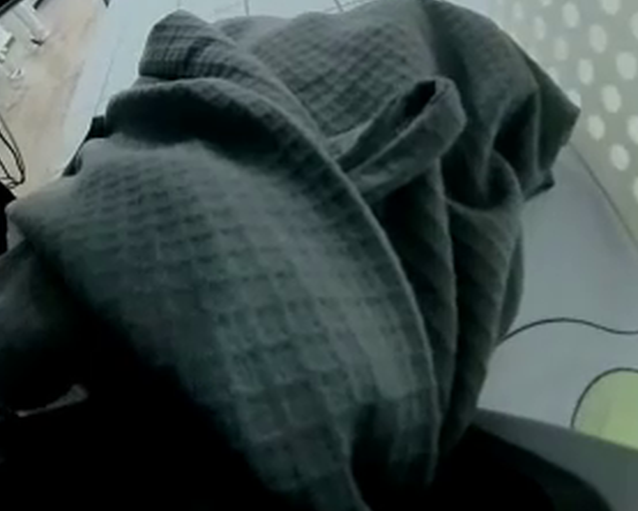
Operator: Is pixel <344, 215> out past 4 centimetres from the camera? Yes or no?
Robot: yes
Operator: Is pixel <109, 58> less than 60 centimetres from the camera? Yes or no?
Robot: yes
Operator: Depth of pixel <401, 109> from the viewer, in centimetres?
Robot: That's 10.2 centimetres.
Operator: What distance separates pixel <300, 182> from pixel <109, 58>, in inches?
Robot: 13.5 inches or so.
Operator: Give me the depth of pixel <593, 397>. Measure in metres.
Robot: Roughly 0.112 metres from the viewpoint.
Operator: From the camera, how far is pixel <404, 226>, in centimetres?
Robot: 10.0 centimetres or so.
